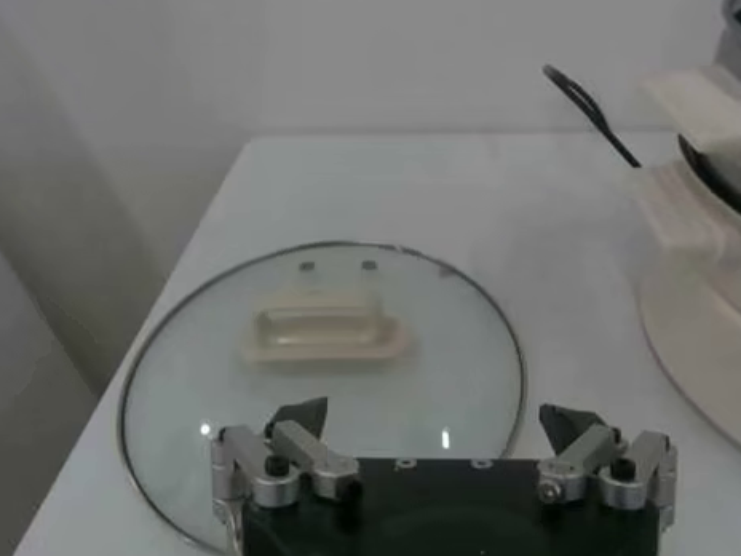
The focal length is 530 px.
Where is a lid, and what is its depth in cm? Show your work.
Position in the image: (360, 325)
Edge pixels: (122, 447), (502, 314)
Span in pixels = √((502 - 122)² + (447 - 314)²) = 403 px
Physical span ≈ 27.8 cm
Depth = focal length × physical span / span in pixels = 530 × 27.8 / 403 = 36.6 cm
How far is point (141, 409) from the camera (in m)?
0.349
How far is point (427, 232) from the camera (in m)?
0.496
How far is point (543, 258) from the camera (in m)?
0.466
